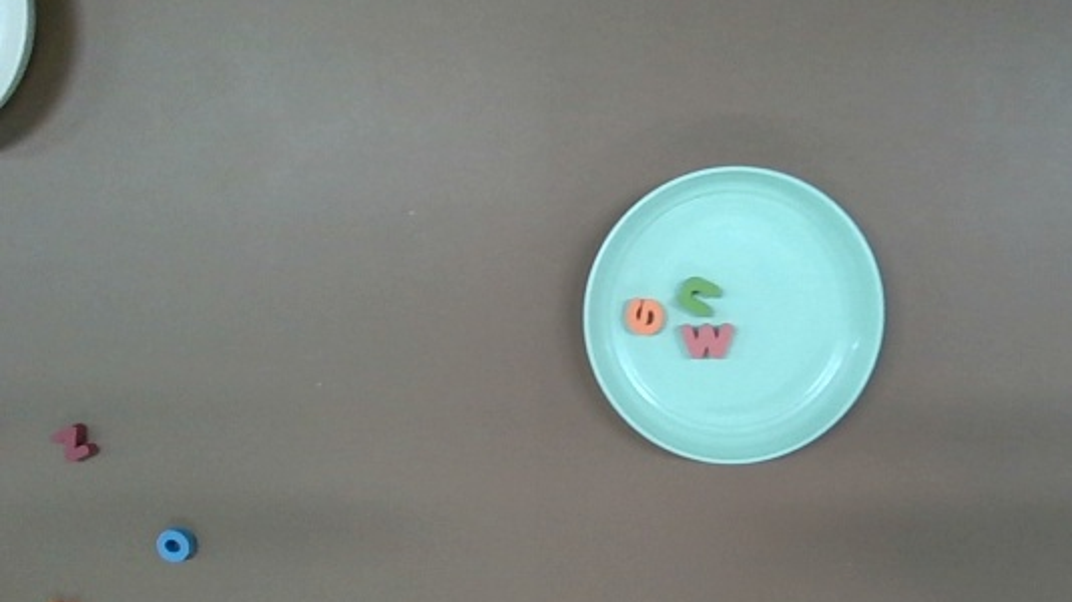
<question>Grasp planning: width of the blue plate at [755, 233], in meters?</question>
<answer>The width of the blue plate at [755, 233] is 0.198 m.</answer>
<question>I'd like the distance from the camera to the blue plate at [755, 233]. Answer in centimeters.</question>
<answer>The camera sees the blue plate at [755, 233] at a depth of 52.5 cm.</answer>
